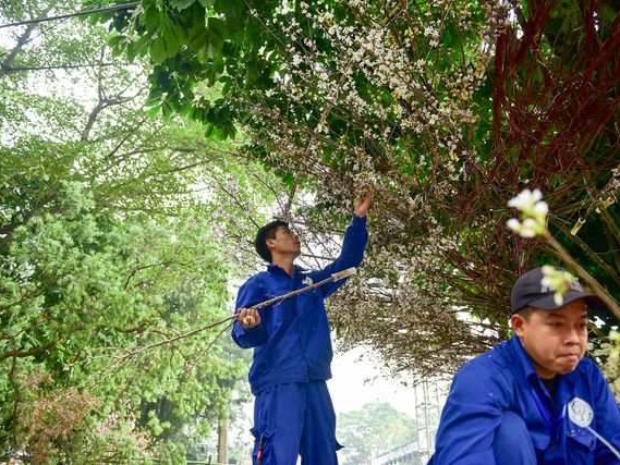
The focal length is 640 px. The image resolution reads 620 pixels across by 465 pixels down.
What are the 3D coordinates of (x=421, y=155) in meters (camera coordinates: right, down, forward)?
(0.64, -0.44, 3.68)

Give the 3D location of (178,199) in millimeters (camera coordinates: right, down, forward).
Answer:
(-2892, -717, 14171)

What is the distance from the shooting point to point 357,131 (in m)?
4.24

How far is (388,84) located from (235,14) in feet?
3.50

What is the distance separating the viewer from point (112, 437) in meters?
11.3

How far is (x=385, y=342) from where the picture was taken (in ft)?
17.9

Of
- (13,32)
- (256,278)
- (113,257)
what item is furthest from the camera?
(13,32)

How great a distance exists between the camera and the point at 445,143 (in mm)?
3516

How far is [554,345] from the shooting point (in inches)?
76.2

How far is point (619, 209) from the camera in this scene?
4.26 metres

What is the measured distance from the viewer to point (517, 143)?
3.26 meters

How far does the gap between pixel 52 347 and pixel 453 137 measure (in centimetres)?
874

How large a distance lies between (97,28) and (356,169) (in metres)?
12.6

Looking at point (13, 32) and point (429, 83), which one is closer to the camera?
point (429, 83)

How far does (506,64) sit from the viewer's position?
2954mm

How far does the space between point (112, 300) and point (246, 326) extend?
7.67m

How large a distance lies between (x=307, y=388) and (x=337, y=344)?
8.29 ft

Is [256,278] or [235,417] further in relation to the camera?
[235,417]

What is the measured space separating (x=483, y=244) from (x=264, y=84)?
2.20 metres

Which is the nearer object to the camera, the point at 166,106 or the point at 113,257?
the point at 166,106

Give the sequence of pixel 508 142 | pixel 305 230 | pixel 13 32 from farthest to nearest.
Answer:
1. pixel 13 32
2. pixel 305 230
3. pixel 508 142

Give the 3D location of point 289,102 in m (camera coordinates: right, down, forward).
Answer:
(-0.13, -0.83, 4.14)

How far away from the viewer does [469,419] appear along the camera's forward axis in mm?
1823
